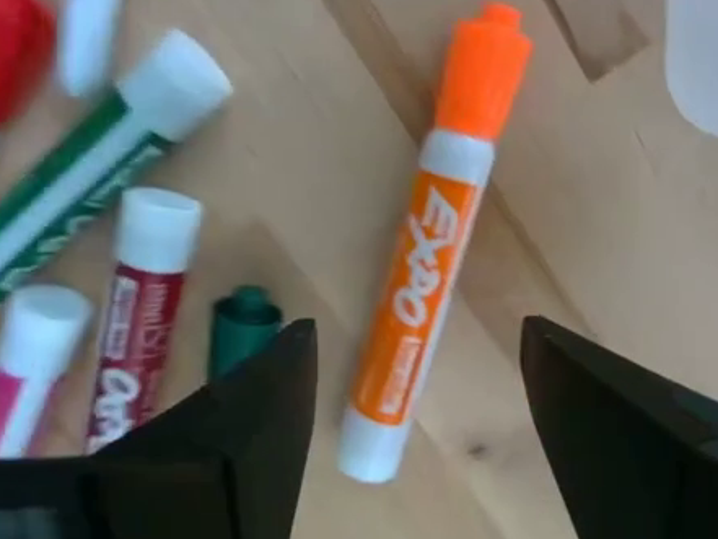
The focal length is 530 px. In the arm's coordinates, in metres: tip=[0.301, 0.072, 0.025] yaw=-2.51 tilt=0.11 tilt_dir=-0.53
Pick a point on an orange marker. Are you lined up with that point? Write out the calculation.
Orange marker: at (435, 246)
Spot straight below the gripper: (427, 313)
Gap right in the picture: about 0.002 m
Gap up in the picture: about 0.016 m
Picture right, in the arm's axes = (cos(yaw), sin(yaw)) = (cos(-2.51), sin(-2.51)) = (-0.807, -0.590)
Picture up, in the arm's axes = (-sin(yaw), cos(yaw)) = (0.590, -0.807)
Move = gap right * picture right + gap up * picture up = 0.002 * (-0.807, -0.590) + 0.016 * (0.590, -0.807) = (0.008, -0.014) m
New position = tip + move = (0.301, 0.072) + (0.008, -0.014) = (0.309, 0.058) m
Distance to move = sqrt(0.008^2 + (-0.014)^2) = 0.016 m
Lined up (within 0.02 m)? 0.016 < 0.02, so yes
